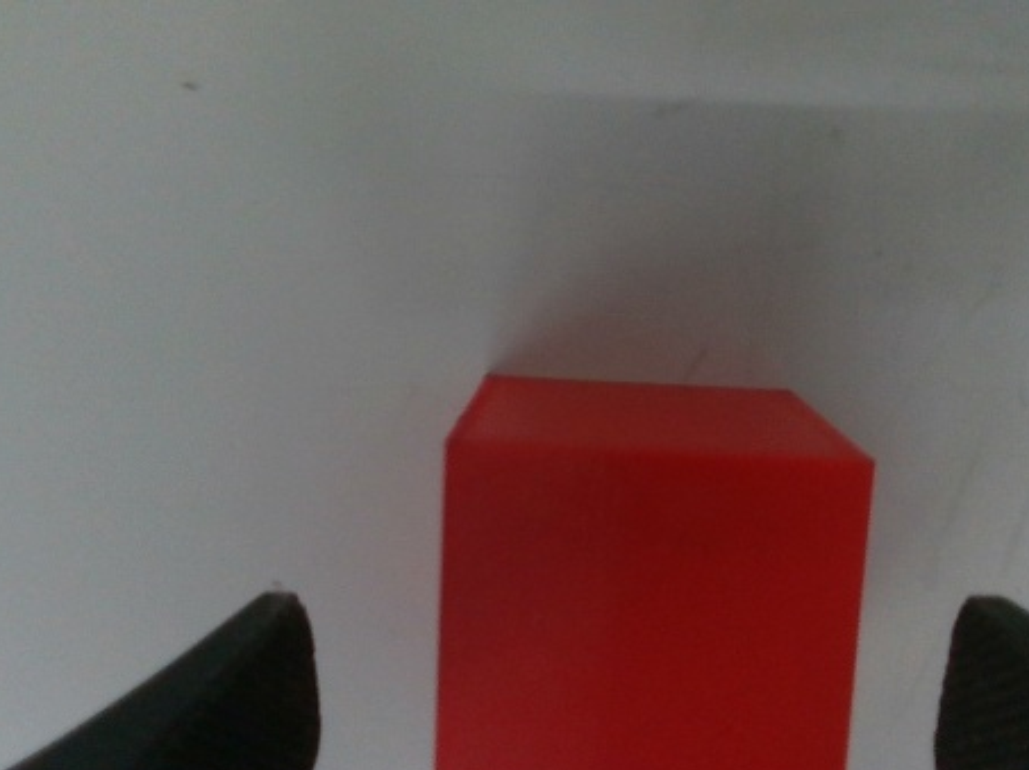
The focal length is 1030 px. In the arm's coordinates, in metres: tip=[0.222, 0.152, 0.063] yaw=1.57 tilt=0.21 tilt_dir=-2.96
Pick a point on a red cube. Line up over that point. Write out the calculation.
Red cube: pixel (653, 603)
Where the gripper would land: (627, 672)
Offset right in the image ≈ 0.003 m
Offset up in the image ≈ 0.008 m
Image right, in the arm's axes = (cos(yaw), sin(yaw)) = (cos(1.57), sin(1.57)) = (0.001, 1.000)
Image up, in the arm's axes = (-sin(yaw), cos(yaw)) = (-1.000, 0.001)
Move = offset right * image right + offset up * image up = 0.003 * (0.001, 1.000) + 0.008 * (-1.000, 0.001) = (-0.008, 0.003) m
New position = tip + move = (0.222, 0.152) + (-0.008, 0.003) = (0.214, 0.155) m
Distance to move = sqrt((-0.008)^2 + 0.003^2) = 0.009 m
Lined up to begin with (within 0.02 m)? 0.009 < 0.02, so yes
